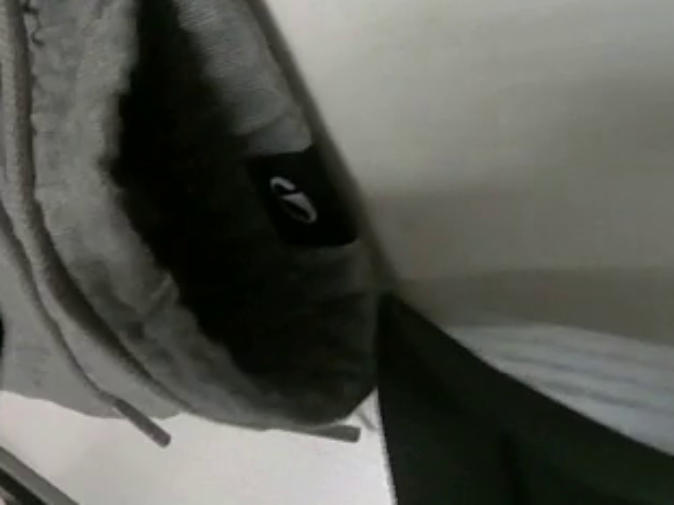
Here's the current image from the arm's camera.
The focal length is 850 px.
Operator: Let me know the depth of the waistband at pixel [247, 257].
A: 46.9 centimetres
B: 21.7 centimetres
C: 31.9 centimetres
D: 14.8 centimetres
Robot: D
Operator: Can you tell if pixel [456, 452] is more than 20 centimetres away from the camera?
A: No
B: Yes
Robot: A
Operator: What's the length of the vector from pixel [534, 417] to the waistband at pixel [247, 257]?
A: 11.0 centimetres
B: 4.1 centimetres
C: 2.5 centimetres
D: 6.7 centimetres
Robot: D
Operator: Let me check the distance from pixel [530, 404] to pixel [547, 411].
Robot: 0.2 centimetres
